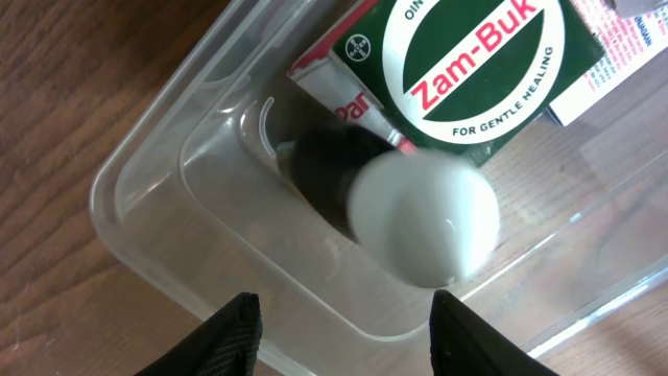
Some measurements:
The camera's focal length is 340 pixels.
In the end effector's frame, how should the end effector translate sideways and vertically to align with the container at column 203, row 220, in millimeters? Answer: 76 millimeters to the left, 30 millimeters down
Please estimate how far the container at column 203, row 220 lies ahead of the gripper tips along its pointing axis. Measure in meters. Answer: 0.095 meters
